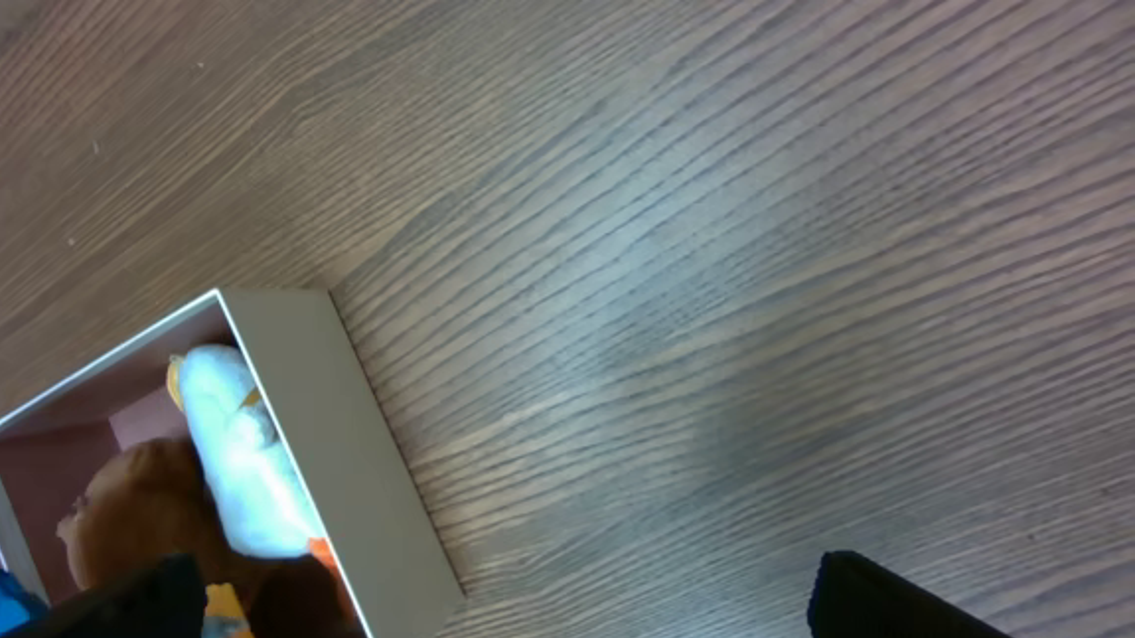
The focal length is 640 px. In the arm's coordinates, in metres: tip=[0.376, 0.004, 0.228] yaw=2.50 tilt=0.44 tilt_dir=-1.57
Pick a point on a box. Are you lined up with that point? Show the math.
Box: pixel (32, 457)
Spot straight below the gripper: (627, 386)
Gap right in the image: about -0.333 m
Gap up in the image: about -0.050 m
Image right, in the arm's axes = (cos(yaw), sin(yaw)) = (cos(2.50), sin(2.50)) = (-0.801, 0.598)
Image up, in the arm's axes = (-sin(yaw), cos(yaw)) = (-0.598, -0.801)
Move = gap right * image right + gap up * image up = -0.333 * (-0.801, 0.598) + (-0.050) * (-0.598, -0.801) = (0.297, -0.159) m
Goal = tip + move = (0.376, 0.004) + (0.297, -0.159) = (0.673, -0.155) m
Distance to move = sqrt(0.297^2 + (-0.159)^2) = 0.337 m
Lined up (within 0.02 m)? 0.337 >= 0.02, so no
